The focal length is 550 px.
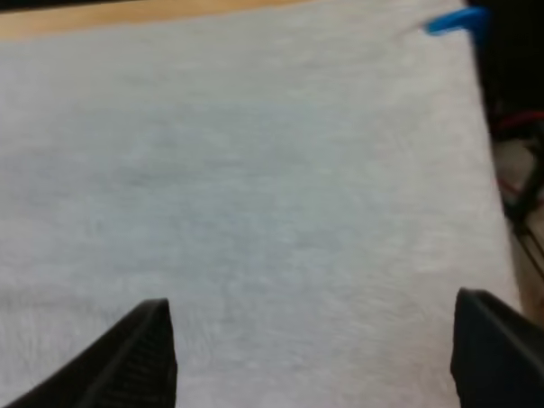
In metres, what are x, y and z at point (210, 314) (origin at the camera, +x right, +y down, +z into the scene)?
(-0.045, 0.081, 0.400)

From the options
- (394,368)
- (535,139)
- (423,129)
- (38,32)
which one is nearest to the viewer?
(394,368)

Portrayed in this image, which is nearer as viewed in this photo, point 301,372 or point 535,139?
point 301,372

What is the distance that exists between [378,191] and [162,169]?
0.180 m

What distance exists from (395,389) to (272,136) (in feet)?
0.729

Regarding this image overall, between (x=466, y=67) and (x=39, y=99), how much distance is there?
15.04 inches

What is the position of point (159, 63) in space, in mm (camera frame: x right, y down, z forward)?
(-104, -130, 515)

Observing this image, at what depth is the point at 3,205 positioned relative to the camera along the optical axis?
1.533 ft

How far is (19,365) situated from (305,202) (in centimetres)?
24.2

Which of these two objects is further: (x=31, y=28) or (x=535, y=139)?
(x=535, y=139)

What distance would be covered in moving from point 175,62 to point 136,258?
19.4cm

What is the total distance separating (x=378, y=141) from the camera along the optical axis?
1.466 feet

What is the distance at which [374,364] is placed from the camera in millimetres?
368

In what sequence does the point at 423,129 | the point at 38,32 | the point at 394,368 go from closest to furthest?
the point at 394,368, the point at 423,129, the point at 38,32

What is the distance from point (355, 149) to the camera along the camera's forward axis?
44.6cm

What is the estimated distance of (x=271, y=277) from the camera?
40.6cm

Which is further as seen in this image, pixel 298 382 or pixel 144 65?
pixel 144 65

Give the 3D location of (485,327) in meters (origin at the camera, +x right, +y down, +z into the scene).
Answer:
(0.039, 0.022, 0.099)

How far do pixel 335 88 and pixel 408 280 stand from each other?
0.181 metres

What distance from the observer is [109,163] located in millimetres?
473

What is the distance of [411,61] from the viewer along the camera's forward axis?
0.478 meters

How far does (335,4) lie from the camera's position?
1.699 ft

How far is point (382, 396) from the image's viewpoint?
0.358 meters
